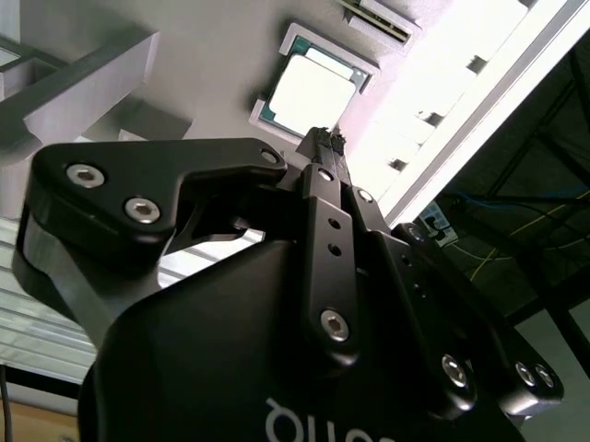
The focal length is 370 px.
- i need the depth for pixel (393, 222)
(Unit: cm) Digits only.
= 29.9
- depth from camera for pixel (509, 224)
(Unit: cm) Digits only.
= 129.1
- Say the depth of pixel (356, 307). (Unit: cm) Digits only.
= 7.7
- Give me the range from the camera to pixel (359, 115). (Unit: cm) Digits only.
= 23.6
- Could you estimate how far pixel (505, 110) is from the camera, in cm? Digits only.
= 23.5
